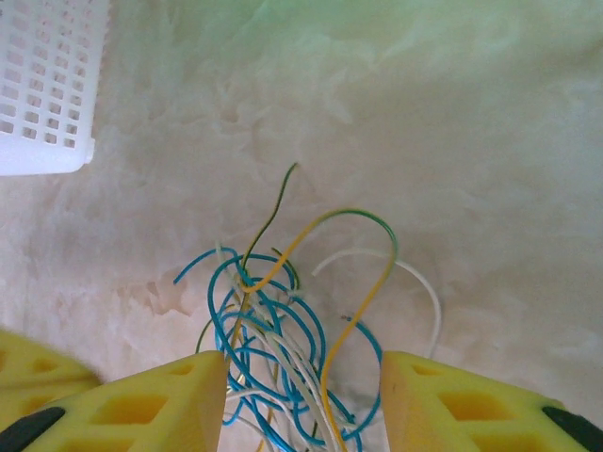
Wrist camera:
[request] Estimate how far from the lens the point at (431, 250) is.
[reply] Its depth is about 5.3 inches.
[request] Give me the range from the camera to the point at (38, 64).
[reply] I'd say 9.3 inches.
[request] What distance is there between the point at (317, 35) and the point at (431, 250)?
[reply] They're about 4.4 inches apart.
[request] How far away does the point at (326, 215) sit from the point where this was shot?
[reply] Approximately 6.3 inches.
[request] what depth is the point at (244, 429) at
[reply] 7.0 inches.
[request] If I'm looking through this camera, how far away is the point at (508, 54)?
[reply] Looks like 4.9 inches.
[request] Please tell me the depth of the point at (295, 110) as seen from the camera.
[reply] Approximately 6.9 inches.
